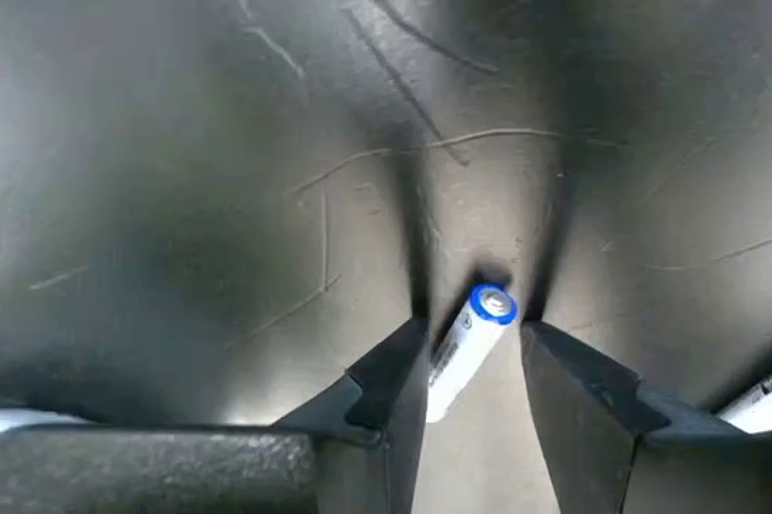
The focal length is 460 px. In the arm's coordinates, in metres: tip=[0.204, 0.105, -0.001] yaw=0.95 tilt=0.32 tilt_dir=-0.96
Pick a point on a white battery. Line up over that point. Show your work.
White battery: pixel (465, 339)
Where the gripper would land: (478, 342)
Offset right in the picture ≈ -0.003 m
Offset up in the picture ≈ 0.005 m
Picture right, in the arm's axes = (cos(yaw), sin(yaw)) = (cos(0.95), sin(0.95)) = (0.582, 0.813)
Picture up, in the arm's axes = (-sin(yaw), cos(yaw)) = (-0.813, 0.582)
Move = offset right × picture right + offset up × picture up = -0.003 × (0.582, 0.813) + 0.005 × (-0.813, 0.582) = (-0.006, 0.000) m
Goal = tip + move = (0.204, 0.105) + (-0.006, 0.000) = (0.198, 0.105) m
Distance to move = √((-0.006)² + 0.000²) = 0.006 m
Lined up already (within 0.02 m)? 0.006 < 0.02, so yes
